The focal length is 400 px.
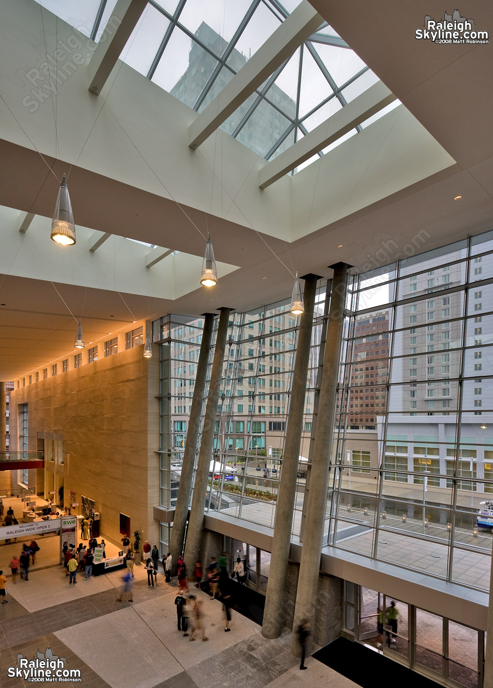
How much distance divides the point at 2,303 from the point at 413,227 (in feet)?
49.8

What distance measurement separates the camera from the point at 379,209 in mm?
9227

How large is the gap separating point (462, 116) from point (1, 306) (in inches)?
667

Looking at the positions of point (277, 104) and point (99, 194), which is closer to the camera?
point (99, 194)

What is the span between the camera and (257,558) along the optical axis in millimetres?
14773

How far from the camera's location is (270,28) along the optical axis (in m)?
8.05

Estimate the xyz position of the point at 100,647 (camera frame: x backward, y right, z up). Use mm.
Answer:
(-10617, -3856, -8008)

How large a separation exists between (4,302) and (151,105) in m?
11.2

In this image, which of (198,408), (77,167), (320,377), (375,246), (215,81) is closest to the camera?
(77,167)

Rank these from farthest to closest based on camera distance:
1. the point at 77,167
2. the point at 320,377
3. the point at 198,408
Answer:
1. the point at 198,408
2. the point at 320,377
3. the point at 77,167

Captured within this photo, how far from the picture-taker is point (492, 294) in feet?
34.1

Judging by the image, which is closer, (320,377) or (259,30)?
(259,30)

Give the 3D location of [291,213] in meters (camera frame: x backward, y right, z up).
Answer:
(-11.19, 1.24, 3.62)

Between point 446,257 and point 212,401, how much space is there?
10395mm

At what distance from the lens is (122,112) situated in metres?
7.93

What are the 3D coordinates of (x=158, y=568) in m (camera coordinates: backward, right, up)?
(-17.02, -3.74, -9.50)

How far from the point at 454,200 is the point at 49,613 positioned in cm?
1635

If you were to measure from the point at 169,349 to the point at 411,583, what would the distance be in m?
13.9

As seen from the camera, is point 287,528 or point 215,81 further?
point 287,528

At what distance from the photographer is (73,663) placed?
9.85 metres

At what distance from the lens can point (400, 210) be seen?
9344mm

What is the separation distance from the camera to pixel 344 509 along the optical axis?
40.8 ft

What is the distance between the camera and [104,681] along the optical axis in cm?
916
